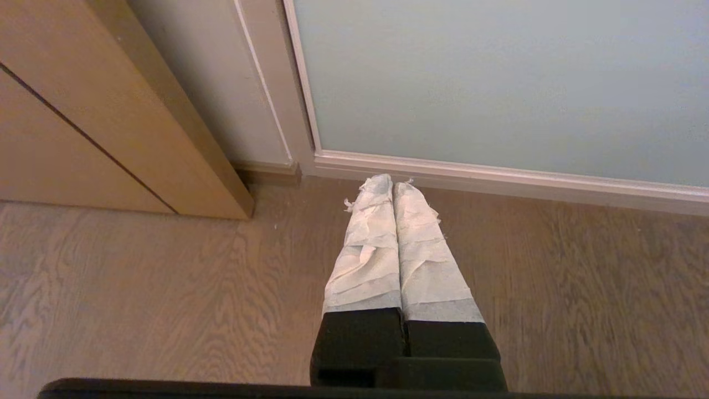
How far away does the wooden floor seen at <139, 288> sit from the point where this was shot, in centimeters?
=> 72.9 cm
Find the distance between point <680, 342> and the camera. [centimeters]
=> 62.8 cm
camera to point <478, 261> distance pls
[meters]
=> 0.698 m
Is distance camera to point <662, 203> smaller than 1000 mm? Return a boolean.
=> true
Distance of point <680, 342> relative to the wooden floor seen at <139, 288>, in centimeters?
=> 101.7 cm
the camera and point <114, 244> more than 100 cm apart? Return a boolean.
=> false
